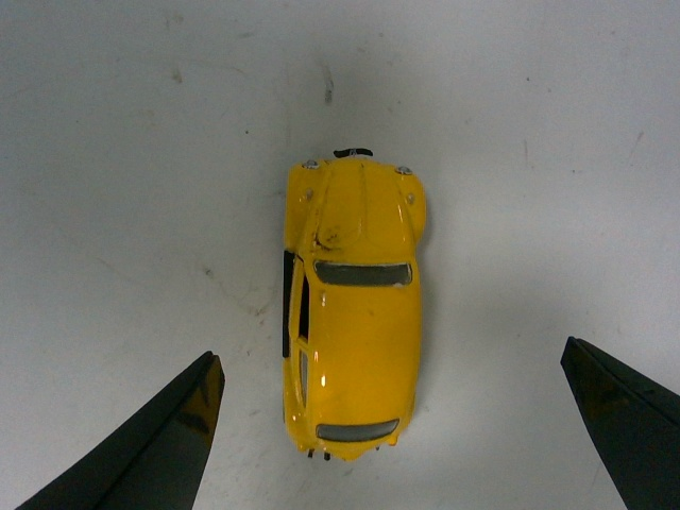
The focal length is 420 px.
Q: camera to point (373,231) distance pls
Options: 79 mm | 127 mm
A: 127 mm
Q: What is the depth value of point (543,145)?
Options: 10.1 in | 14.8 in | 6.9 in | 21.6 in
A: 6.9 in
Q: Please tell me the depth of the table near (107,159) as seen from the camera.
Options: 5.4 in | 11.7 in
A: 5.4 in
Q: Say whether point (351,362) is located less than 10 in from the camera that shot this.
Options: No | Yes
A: Yes
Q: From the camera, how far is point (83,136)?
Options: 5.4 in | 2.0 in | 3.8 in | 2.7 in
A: 5.4 in
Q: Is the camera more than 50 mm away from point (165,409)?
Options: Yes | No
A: Yes
